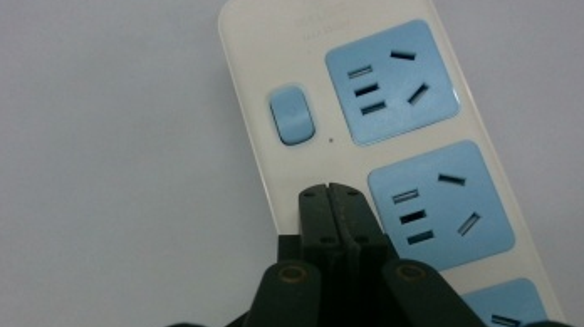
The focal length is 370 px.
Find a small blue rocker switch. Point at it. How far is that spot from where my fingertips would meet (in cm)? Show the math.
Where the fingertips would meet: pixel (329, 213), depth: about 11.4 cm
Small blue rocker switch: pixel (292, 116), depth: about 11.6 cm
Ahead = object depth - fingertip depth = 11.6 - 11.4 = 0.2 cm
Right of the fingertips: about -1.1 cm
Down from the fingertips: about -3.1 cm
Total distance = sqrt(ahead^2 + right^2 + down^2) = sqrt(0.2^2 + (-1.1)^2 + (-3.1)^2) = 3.3 cm
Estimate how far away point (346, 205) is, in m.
0.09
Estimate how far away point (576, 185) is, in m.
0.13
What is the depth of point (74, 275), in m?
0.15
